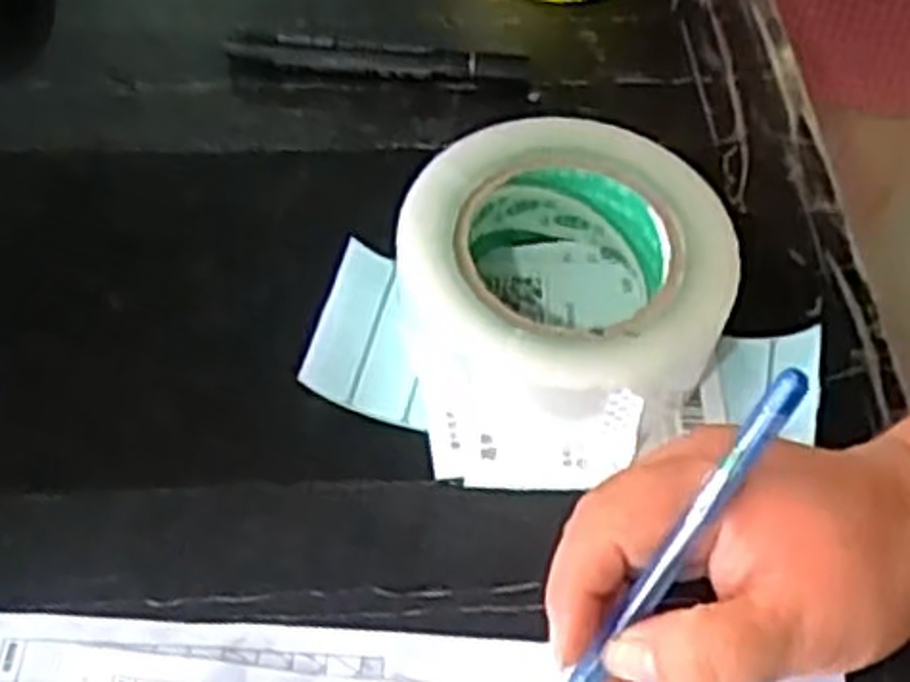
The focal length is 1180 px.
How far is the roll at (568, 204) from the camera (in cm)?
45.0
